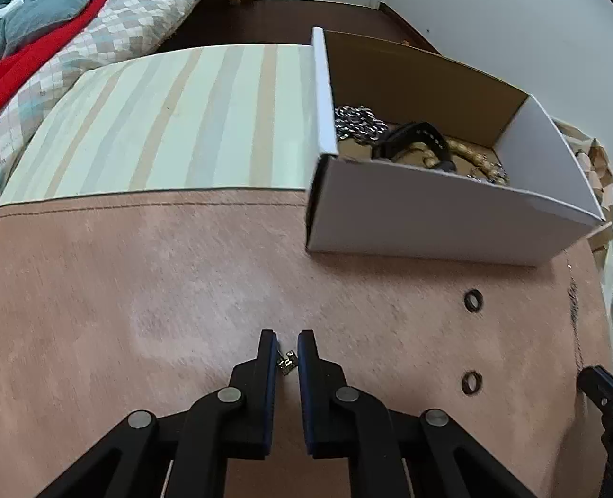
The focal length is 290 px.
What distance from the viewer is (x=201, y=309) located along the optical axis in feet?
0.43

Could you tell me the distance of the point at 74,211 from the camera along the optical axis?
14.7 cm

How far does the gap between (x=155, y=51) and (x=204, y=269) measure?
0.48 meters

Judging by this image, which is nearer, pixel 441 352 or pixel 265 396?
pixel 265 396

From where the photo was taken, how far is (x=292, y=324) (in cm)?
13.4

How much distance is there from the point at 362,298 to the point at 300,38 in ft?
4.90

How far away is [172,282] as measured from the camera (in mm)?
136

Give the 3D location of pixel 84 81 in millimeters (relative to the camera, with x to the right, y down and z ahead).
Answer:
(-249, -200, 219)

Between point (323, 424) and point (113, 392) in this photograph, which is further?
point (113, 392)

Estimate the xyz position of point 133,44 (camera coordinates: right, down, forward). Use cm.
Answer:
(-24.9, -31.3, 29.5)

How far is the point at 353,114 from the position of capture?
0.19 meters

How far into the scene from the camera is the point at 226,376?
0.12 m

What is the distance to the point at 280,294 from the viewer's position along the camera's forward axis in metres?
0.14

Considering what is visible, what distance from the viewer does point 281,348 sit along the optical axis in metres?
0.13

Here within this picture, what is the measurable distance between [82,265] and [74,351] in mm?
51

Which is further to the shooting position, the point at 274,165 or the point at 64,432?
the point at 274,165

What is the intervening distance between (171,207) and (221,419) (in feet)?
0.42
